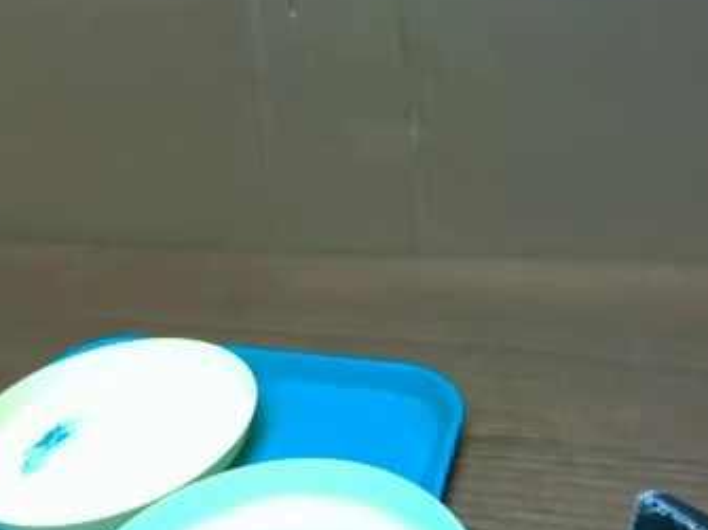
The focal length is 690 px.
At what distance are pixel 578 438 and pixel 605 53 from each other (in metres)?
0.30

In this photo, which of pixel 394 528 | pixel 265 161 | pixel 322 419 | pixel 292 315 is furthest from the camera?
pixel 265 161

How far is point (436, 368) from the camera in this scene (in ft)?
1.54

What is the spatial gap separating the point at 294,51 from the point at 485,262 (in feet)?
0.83

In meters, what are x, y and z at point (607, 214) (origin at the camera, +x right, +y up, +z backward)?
(0.206, 0.041, -0.579)

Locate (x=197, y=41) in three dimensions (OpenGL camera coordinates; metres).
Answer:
(-0.147, 0.209, -0.634)

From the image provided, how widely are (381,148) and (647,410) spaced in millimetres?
318

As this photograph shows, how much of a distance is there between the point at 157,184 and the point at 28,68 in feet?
0.61

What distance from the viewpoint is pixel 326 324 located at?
54.1 cm

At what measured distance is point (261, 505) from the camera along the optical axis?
1.097 ft

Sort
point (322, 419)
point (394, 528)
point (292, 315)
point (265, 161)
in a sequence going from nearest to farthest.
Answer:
point (394, 528) < point (322, 419) < point (292, 315) < point (265, 161)

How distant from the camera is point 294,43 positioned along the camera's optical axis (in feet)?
1.99

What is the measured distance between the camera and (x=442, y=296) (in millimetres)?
565

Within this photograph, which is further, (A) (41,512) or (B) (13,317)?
(B) (13,317)

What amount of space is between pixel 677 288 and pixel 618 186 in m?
0.09

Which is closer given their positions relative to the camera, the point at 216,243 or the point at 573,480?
the point at 573,480

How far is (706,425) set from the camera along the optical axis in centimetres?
39.2

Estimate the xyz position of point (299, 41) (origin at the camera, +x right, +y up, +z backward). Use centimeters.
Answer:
(-4.9, 19.6, -60.3)

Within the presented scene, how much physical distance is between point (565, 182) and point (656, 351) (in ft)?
0.56

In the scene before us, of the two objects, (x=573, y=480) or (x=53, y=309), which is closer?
(x=573, y=480)

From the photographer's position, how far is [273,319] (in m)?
0.56

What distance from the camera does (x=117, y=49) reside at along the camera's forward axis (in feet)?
2.18

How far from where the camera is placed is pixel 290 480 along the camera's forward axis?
336mm
